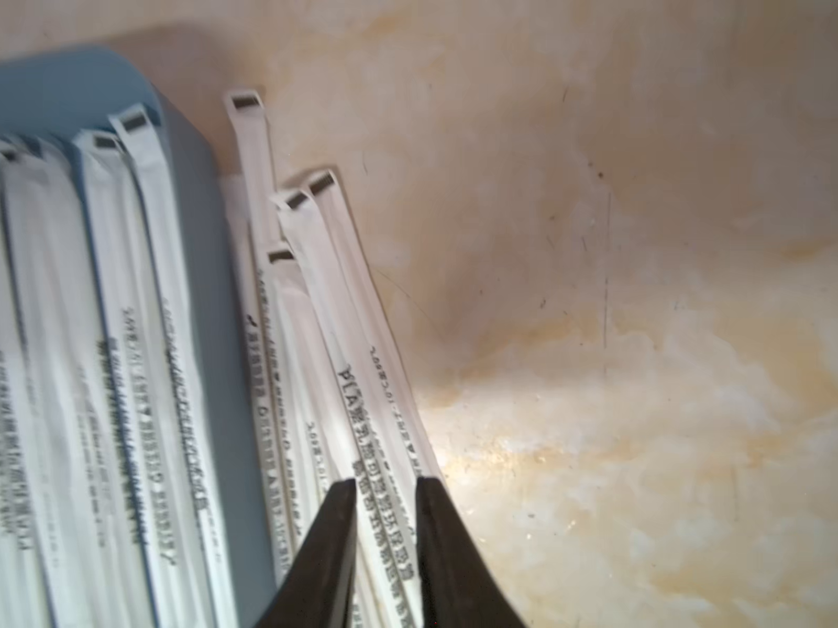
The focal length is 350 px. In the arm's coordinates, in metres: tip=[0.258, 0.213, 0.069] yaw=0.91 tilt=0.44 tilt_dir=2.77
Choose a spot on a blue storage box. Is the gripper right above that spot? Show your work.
Blue storage box: pixel (51, 94)
Going straight down, the gripper lands at: (396, 429)
Gap right in the image ≈ -0.126 m
Gap up in the image ≈ 0.123 m
Image right, in the arm's axes = (cos(yaw), sin(yaw)) = (cos(0.91), sin(0.91)) = (0.614, 0.790)
Image up, in the arm's axes = (-sin(yaw), cos(yaw)) = (-0.790, 0.614)
Move = gap right × image right + gap up × image up = -0.126 × (0.614, 0.790) + 0.123 × (-0.790, 0.614) = (-0.175, -0.024) m
Target = tip + move = (0.258, 0.213) + (-0.175, -0.024) = (0.083, 0.189) m
Distance to move = √((-0.175)² + (-0.024)²) = 0.177 m
Lined up (within 0.02 m)? 0.177 ≥ 0.02, so no
